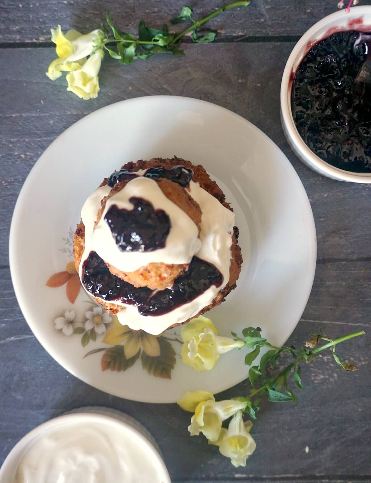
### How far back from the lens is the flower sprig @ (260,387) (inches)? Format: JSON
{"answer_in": 10.9}

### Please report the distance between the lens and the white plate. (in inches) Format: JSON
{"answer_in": 10.4}

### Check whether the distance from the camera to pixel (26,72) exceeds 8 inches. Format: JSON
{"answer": true}

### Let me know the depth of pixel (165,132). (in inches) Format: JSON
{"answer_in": 10.1}

